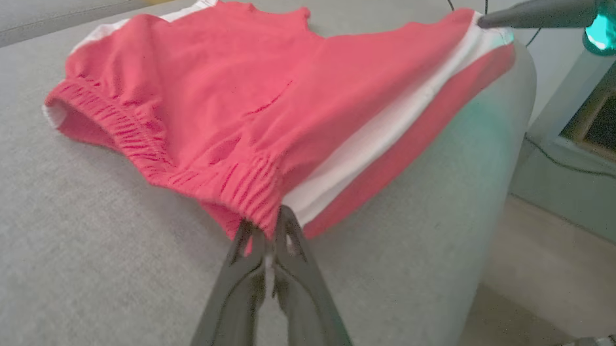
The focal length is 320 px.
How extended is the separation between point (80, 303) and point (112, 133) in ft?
0.27

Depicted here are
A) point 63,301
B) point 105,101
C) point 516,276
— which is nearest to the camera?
point 63,301

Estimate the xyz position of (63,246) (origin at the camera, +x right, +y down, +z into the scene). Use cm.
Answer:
(-12.0, 3.7, 14.3)

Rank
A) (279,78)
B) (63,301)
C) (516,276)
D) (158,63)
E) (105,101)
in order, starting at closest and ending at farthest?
(63,301), (105,101), (158,63), (279,78), (516,276)

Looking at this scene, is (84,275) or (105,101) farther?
(105,101)

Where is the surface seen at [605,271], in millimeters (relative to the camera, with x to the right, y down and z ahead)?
(618, 206, 721)

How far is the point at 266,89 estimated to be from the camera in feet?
0.75

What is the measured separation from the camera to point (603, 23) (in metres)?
0.26

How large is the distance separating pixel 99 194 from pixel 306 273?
14.7cm

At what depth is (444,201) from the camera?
9.58 inches

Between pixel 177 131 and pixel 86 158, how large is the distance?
2.42 inches

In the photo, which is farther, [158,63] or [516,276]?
[516,276]

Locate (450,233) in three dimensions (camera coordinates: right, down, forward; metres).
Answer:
(0.095, 0.041, 0.231)

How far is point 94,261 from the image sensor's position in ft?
0.47

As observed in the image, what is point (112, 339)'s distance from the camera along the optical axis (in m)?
0.12

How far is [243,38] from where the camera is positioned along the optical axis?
28.4cm

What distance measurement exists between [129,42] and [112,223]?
12.2 centimetres

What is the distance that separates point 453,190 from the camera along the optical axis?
254 mm

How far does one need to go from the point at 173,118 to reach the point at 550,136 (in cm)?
92.8

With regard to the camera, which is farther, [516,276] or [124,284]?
[516,276]

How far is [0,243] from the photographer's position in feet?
0.45

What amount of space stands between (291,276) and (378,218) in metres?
0.14

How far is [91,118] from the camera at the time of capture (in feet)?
0.51
